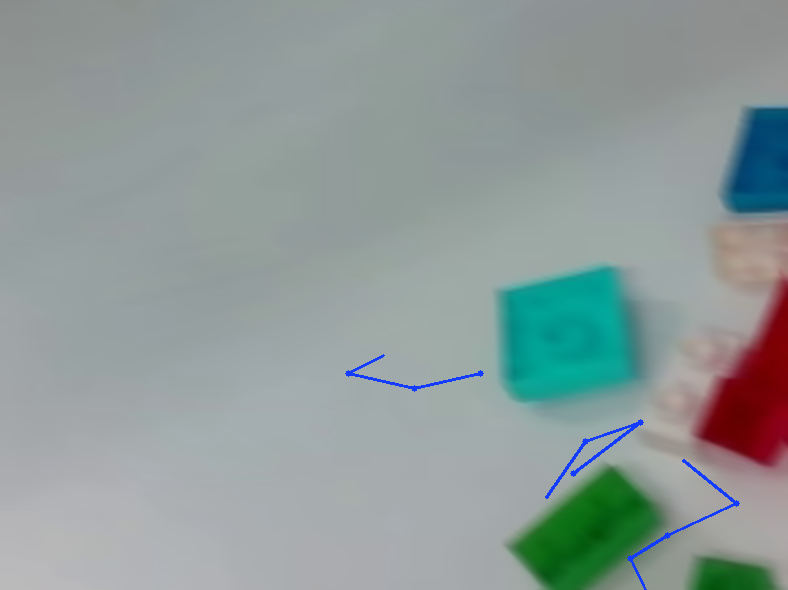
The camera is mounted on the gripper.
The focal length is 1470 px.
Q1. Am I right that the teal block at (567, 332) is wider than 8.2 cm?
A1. nope

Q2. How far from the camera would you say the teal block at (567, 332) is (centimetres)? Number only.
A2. 38.4

